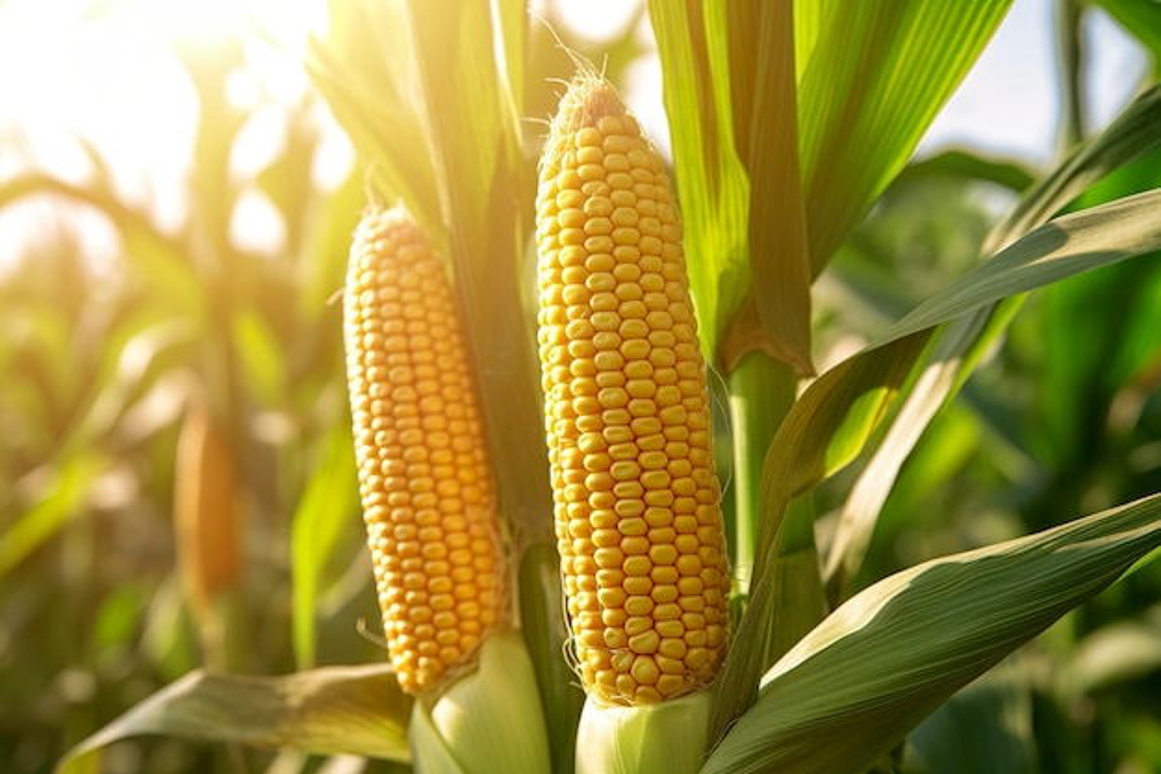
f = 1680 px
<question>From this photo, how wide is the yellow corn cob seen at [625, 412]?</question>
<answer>1.9 inches</answer>
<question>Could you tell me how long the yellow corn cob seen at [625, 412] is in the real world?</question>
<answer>7.3 inches</answer>
